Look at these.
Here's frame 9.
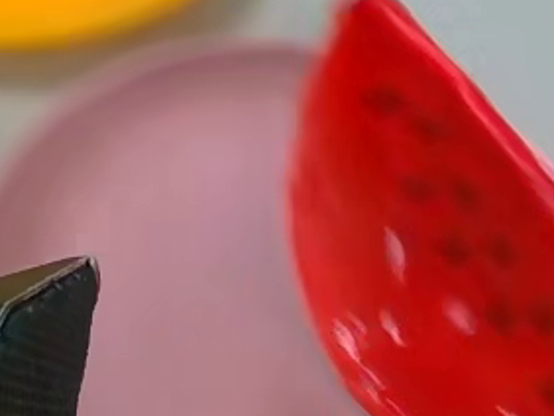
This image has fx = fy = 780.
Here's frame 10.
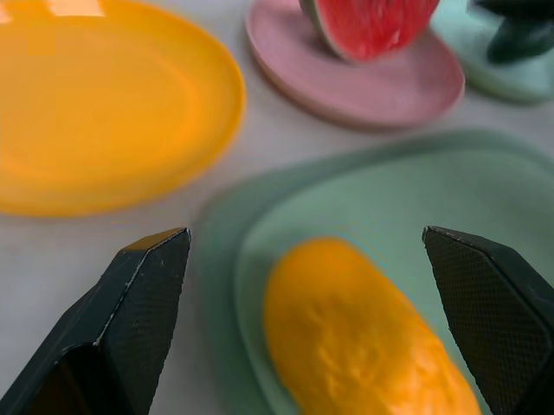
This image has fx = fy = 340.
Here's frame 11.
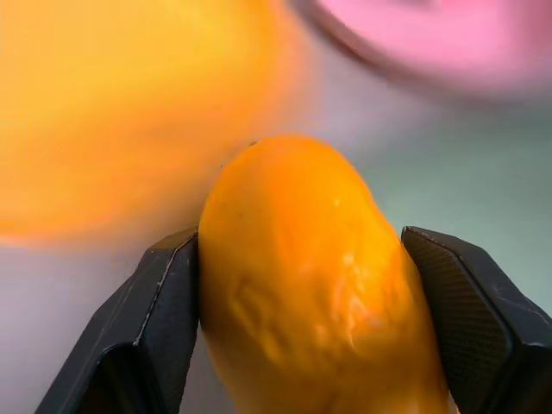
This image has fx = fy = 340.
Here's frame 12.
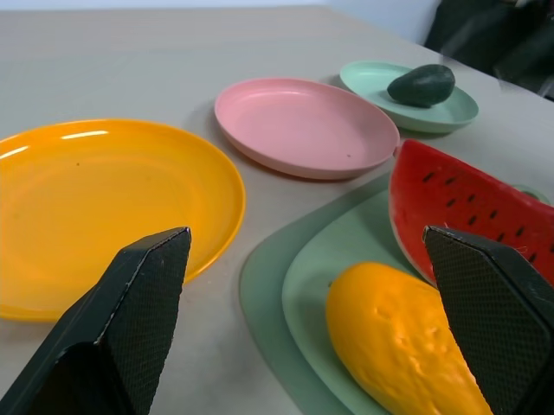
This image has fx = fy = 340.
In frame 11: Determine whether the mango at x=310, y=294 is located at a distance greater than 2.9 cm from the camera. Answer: yes
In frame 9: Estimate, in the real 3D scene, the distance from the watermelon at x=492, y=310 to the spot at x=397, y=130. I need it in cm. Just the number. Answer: 5.1
